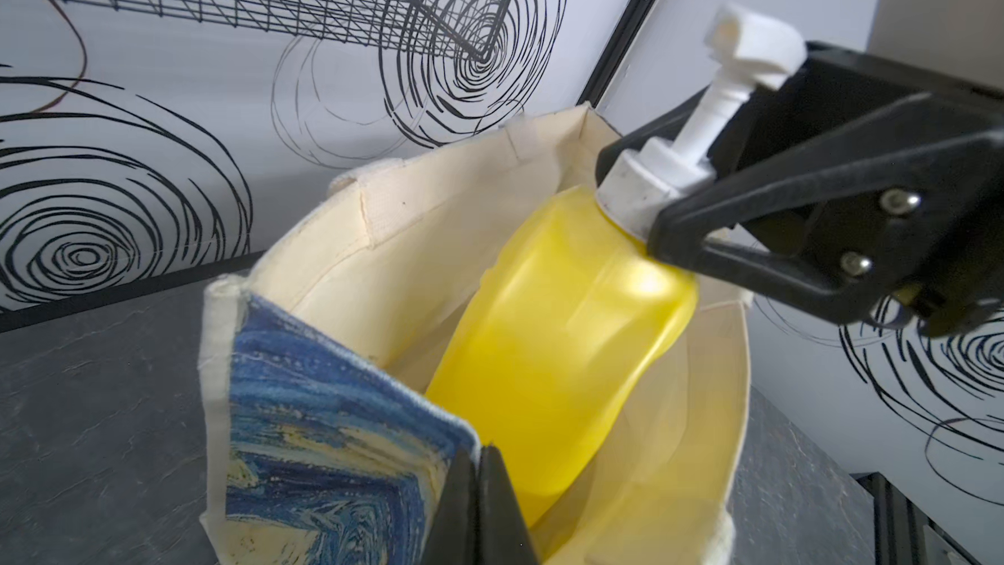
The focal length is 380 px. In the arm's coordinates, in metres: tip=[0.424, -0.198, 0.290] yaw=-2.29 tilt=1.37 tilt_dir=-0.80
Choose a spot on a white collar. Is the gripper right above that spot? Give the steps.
White collar: pixel (633, 191)
Spot straight below the gripper: below the image
Gap right in the image ≈ 0.036 m
Gap up in the image ≈ 0.062 m
Image right, in the arm's axes = (cos(yaw), sin(yaw)) = (cos(-2.29), sin(-2.29)) = (-0.659, -0.752)
Image up, in the arm's axes = (-sin(yaw), cos(yaw)) = (0.752, -0.659)
Move = gap right * image right + gap up * image up = 0.036 * (-0.659, -0.752) + 0.062 * (0.752, -0.659) = (0.023, -0.068) m
New position = tip + move = (0.424, -0.198) + (0.023, -0.068) = (0.447, -0.266) m
Length of the move = sqrt(0.023^2 + (-0.068)^2) = 0.072 m
Lined up (within 0.02 m)? 0.072 >= 0.02, so no
